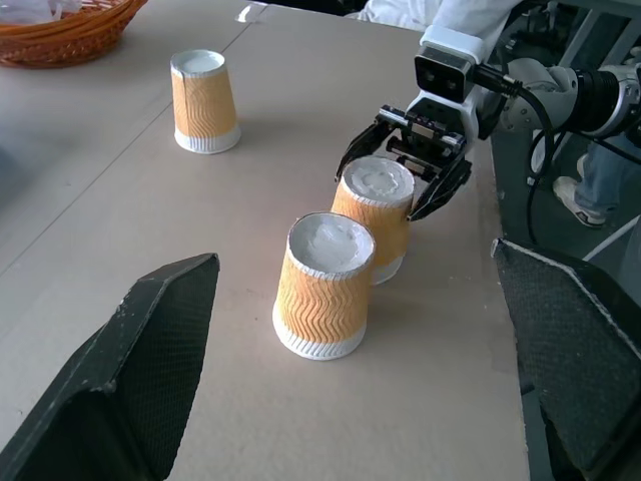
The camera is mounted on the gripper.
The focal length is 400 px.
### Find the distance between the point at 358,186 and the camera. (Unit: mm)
267

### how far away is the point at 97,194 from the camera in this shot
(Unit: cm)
36.7

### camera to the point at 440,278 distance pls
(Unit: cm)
32.8

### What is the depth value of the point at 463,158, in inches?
11.8

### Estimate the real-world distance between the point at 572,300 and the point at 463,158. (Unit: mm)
248

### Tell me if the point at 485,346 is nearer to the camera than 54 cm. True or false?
True.

